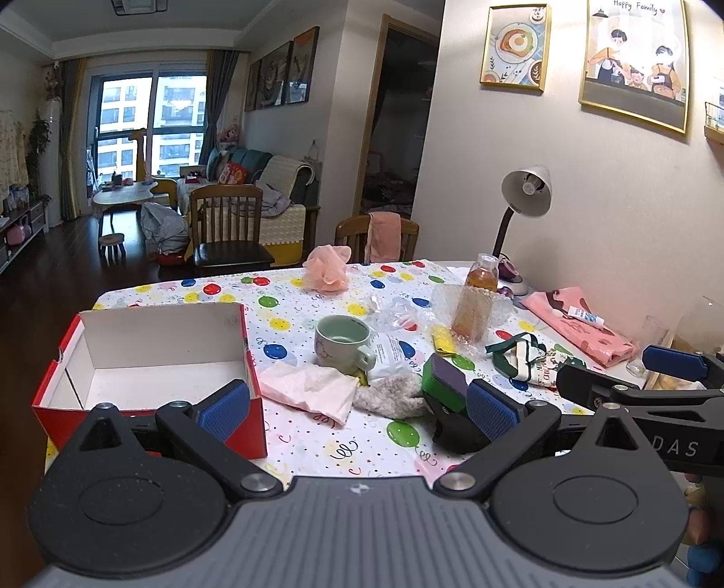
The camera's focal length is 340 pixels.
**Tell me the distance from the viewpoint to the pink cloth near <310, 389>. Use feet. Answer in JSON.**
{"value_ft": 1.6}

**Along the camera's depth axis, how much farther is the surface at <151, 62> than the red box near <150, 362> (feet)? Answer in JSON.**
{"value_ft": 8.8}

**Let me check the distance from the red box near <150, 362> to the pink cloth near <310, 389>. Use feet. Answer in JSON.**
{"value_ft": 0.9}

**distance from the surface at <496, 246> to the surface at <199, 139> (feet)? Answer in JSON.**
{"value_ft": 15.9}

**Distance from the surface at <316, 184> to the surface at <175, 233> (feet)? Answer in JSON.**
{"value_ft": 3.9}

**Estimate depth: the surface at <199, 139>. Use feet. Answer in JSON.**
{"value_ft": 14.0}

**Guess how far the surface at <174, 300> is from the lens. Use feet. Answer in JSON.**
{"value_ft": 2.2}

